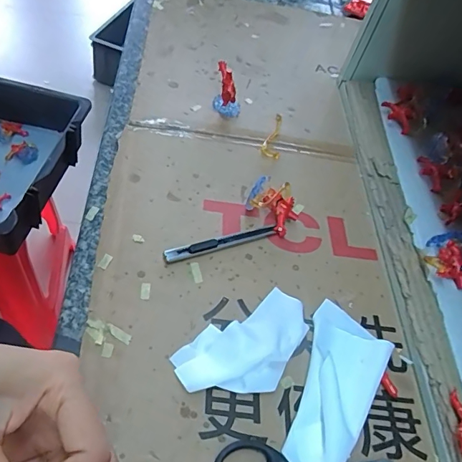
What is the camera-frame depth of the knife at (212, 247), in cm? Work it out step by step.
Edges: (162, 258), (275, 229)
Real size across the view ≈ 10.8 cm
Size in the image = √((275 - 162)² + (258 - 229)²) = 117 px
Focal length ≈ 430 px
Depth = focal length · real size / size in the image = 430 · 10.8 / 117 = 39.7 cm
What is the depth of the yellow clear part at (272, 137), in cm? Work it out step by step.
Edges: (277, 114), (273, 159)
Real size across the view ≈ 5.2 cm
Size in the image = √((277 - 273)² + (159 - 114)²) = 45 px
Depth = focal length · real size / size in the image = 430 · 5.2 / 45 = 49.7 cm
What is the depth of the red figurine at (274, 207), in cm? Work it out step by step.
Edges: (251, 188), (296, 219)
Real size across the view ≈ 5.4 cm
Size in the image = √((296 - 251)² + (219 - 188)²) = 55 px
Depth = focal length · real size / size in the image = 430 · 5.4 / 55 = 42.2 cm
